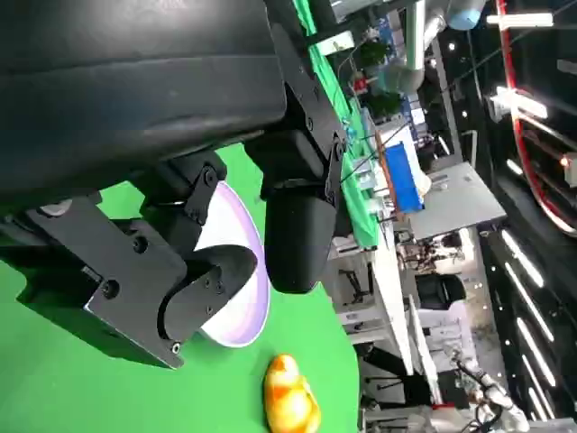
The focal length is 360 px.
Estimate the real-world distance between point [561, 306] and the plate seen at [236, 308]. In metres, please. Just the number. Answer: 5.67
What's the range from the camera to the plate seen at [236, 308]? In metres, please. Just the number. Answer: 0.42
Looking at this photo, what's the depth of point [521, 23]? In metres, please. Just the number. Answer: 4.03
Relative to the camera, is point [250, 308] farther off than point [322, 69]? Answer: Nope
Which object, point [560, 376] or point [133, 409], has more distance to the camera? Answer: point [560, 376]
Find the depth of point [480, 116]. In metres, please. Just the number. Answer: 5.22
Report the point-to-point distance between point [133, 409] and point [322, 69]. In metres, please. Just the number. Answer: 0.95
